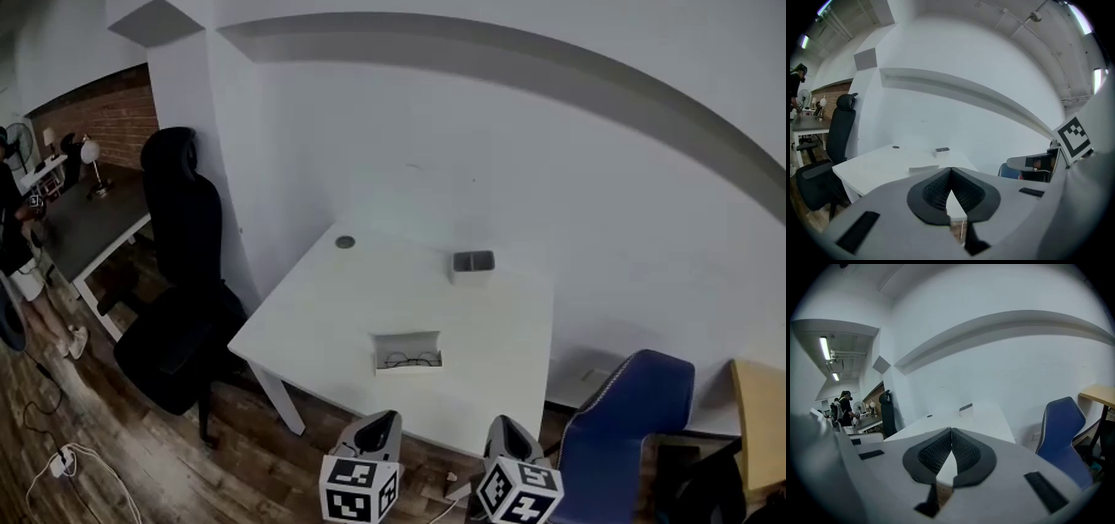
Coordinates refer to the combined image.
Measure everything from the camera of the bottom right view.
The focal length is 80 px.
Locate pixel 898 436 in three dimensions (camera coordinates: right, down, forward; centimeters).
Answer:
(-40.5, 32.9, 45.1)

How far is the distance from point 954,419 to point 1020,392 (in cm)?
58.6

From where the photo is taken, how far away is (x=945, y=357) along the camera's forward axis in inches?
26.97

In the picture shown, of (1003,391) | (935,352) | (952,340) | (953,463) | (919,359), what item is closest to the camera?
(953,463)

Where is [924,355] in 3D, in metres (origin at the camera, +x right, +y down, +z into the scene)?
(-0.314, -0.405, 0.765)

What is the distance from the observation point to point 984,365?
1.903ft

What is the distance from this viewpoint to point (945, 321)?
0.474m

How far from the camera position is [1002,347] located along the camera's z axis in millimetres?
495

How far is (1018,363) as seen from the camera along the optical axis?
476 mm

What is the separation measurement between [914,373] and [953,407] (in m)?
0.615

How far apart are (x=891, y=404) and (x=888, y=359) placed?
1.857ft

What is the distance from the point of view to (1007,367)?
51.5cm

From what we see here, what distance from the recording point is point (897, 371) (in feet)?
2.851

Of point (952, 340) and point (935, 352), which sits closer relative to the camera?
point (952, 340)

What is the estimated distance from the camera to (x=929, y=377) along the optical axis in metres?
0.799

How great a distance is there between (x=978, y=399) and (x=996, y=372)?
0.276 meters

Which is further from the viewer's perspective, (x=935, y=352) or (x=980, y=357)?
(x=935, y=352)
